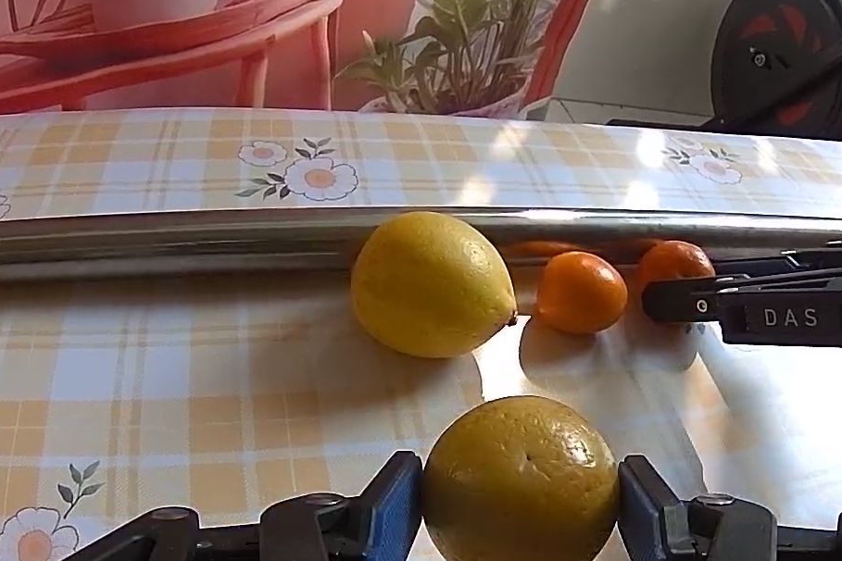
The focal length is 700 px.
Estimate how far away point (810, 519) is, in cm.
26.2
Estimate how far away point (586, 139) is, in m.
0.451
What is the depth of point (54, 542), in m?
0.178
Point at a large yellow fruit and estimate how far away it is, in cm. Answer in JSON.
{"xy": [428, 285], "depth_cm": 24.5}
